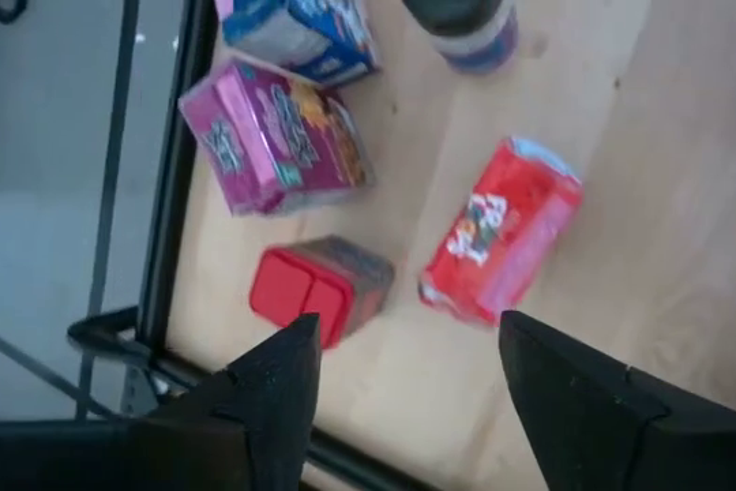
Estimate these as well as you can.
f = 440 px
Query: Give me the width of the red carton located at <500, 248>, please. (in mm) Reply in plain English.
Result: 35 mm wide.
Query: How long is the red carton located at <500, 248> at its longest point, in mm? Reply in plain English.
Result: Roughly 72 mm.
